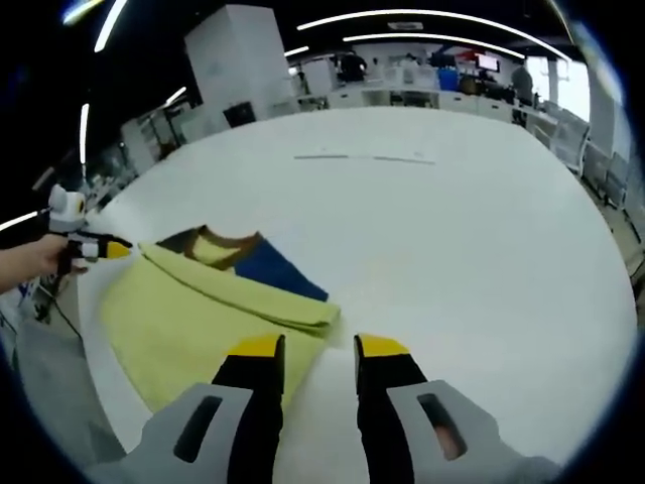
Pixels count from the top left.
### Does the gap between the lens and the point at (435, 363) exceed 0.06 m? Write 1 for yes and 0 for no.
1

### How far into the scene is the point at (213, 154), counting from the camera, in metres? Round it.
0.72 m

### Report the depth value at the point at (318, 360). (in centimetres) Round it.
14 cm

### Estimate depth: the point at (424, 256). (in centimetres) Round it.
18 cm

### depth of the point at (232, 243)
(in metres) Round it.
0.25 m

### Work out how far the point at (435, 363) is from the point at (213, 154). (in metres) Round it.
0.90 m

